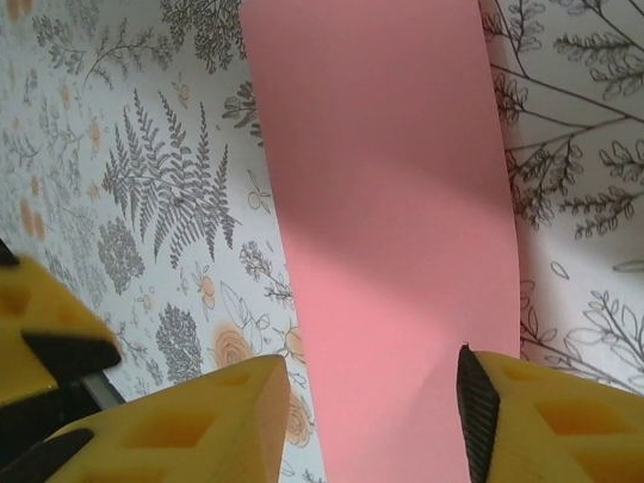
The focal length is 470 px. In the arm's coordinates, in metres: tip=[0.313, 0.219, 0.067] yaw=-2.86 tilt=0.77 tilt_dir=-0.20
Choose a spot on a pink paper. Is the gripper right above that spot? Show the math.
Pink paper: at (365, 41)
Spot straight below the gripper: (498, 301)
Offset right in the image ≈ -0.047 m
Offset up in the image ≈ 0.080 m
Image right, in the arm's axes = (cos(yaw), sin(yaw)) = (cos(-2.86), sin(-2.86)) = (-0.961, -0.278)
Image up, in the arm's axes = (-sin(yaw), cos(yaw)) = (0.278, -0.961)
Move = offset right × image right + offset up × image up = -0.047 × (-0.961, -0.278) + 0.080 × (0.278, -0.961) = (0.067, -0.064) m
Goal = tip + move = (0.313, 0.219) + (0.067, -0.064) = (0.380, 0.155) m
Length of the move = √(0.067² + (-0.064)²) = 0.093 m
Lined up (within 0.02 m)? 0.093 ≥ 0.02, so no
